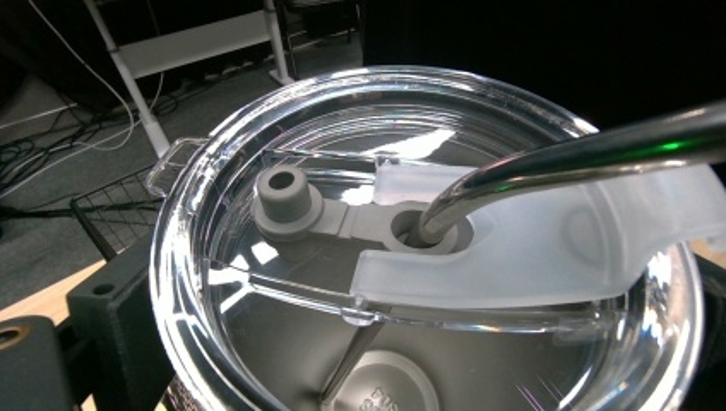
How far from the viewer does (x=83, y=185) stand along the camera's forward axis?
1.534 metres

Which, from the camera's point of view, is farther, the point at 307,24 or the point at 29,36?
the point at 307,24

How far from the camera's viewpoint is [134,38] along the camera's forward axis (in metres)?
1.729

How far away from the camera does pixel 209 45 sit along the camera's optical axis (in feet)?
6.136

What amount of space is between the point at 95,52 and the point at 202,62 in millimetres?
551

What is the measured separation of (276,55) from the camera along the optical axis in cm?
202.1

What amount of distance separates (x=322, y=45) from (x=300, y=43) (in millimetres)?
148

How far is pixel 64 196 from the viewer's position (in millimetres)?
1488

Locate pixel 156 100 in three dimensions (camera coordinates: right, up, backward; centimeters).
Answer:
(-111.0, 56.8, -198.6)

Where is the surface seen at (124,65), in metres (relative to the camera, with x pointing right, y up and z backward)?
(-1.090, 0.638, -1.682)

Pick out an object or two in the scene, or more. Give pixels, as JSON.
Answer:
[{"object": "straw", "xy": [565, 158]}]

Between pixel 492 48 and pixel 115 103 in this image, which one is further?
pixel 115 103

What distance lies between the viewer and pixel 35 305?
39.9 cm

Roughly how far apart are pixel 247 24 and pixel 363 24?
0.721m

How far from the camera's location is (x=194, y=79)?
216.9 cm

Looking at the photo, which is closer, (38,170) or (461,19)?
(461,19)

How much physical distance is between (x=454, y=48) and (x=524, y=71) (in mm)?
321

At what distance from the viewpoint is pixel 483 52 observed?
1223mm
